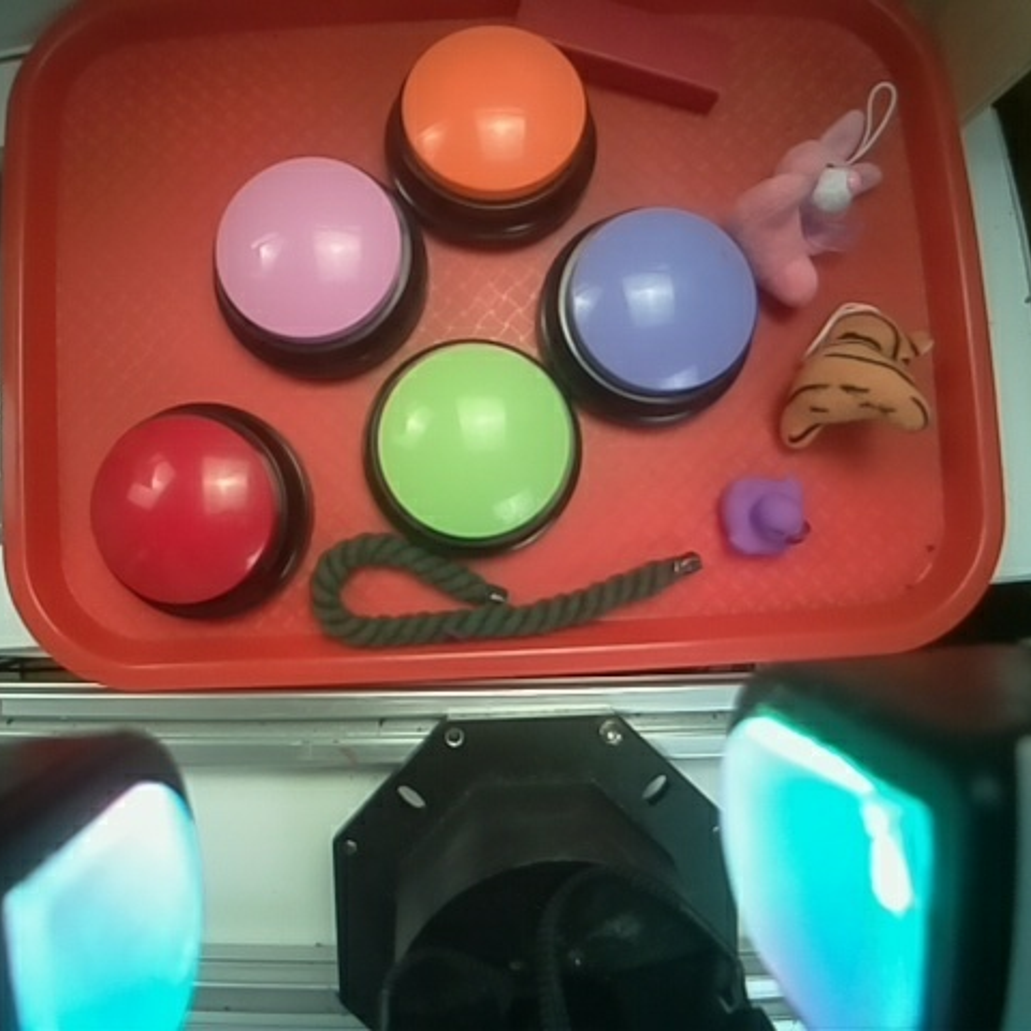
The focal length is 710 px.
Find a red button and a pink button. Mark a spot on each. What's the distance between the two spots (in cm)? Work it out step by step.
Red button: at (183, 503), depth: about 25.9 cm
Pink button: at (310, 250), depth: about 26.4 cm
Gap across the image: about 10.6 cm
Depth gap = 26.4 - 25.9 = 0.5 cm
Total distance = sqrt(gap across the image^2 + depth gap^2) = sqrt(10.6^2 + 0.5^2) = 10.6 cm
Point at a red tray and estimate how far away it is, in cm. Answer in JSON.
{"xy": [52, 387], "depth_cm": 29.0}
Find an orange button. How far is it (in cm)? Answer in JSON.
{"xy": [490, 110], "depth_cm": 26.5}
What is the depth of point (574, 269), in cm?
26.7
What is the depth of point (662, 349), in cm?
26.3
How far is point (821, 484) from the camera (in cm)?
29.6
